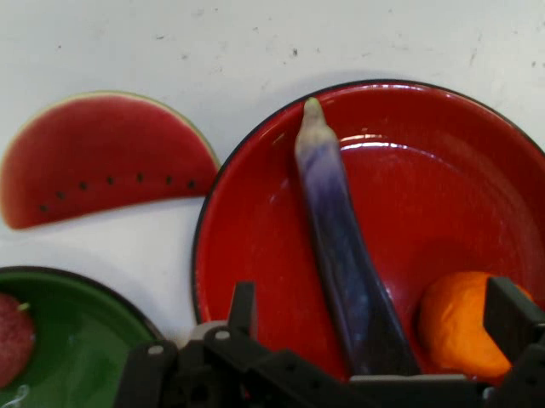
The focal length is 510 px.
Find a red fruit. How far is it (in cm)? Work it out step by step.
Position in the image: (13, 336)
Endpoints: (17, 300), (17, 375)
Span in pixels = 375 - 300 = 75 px
Actual span ≈ 4.4 cm
Distance = focal length × actual span / span in pixels = 510 × 4.4 / 75 = 29.9 cm
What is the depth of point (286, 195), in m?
0.36
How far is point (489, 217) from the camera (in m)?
0.35
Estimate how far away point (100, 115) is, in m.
0.33
